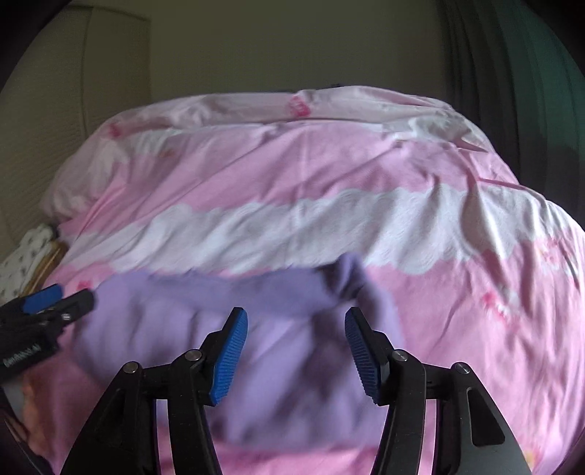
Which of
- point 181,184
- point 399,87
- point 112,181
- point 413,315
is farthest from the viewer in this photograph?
point 399,87

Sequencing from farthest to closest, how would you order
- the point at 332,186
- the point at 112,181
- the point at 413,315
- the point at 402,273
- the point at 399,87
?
the point at 399,87 → the point at 112,181 → the point at 332,186 → the point at 402,273 → the point at 413,315

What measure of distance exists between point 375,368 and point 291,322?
144 mm

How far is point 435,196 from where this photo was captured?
0.939 feet

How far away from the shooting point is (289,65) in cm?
150.1

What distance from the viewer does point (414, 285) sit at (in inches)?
9.06

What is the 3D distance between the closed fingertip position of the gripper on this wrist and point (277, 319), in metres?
0.090

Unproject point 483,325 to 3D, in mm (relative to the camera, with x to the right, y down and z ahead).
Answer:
(201, 80, 169)

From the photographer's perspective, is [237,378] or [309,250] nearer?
[237,378]

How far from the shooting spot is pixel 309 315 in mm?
213

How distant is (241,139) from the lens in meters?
0.441

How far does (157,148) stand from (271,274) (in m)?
0.528

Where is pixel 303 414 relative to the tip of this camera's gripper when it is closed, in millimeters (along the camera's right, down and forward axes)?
(4, 87, 8)

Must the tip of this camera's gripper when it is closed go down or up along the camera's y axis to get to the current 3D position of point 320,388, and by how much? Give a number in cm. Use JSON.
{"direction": "down", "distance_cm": 7.2}

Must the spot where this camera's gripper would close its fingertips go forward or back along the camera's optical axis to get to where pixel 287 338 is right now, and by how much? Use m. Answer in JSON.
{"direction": "forward", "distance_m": 0.066}

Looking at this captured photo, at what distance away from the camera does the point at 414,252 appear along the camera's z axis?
0.843 feet

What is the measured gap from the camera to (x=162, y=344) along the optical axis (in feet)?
0.589

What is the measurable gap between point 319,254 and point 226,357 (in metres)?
0.209

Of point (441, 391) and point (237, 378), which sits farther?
point (237, 378)

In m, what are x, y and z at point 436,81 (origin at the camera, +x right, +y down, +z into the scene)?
(1.352, -1.639, 1.392)

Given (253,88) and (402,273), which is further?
(253,88)

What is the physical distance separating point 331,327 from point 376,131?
0.462 m

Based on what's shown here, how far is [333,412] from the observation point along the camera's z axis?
0.135 metres

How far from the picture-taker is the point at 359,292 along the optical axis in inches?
7.99

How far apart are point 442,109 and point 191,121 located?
2.388ft

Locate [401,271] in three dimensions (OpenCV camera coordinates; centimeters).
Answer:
(12.5, 2.4, 24.7)

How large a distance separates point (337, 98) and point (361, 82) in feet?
5.403
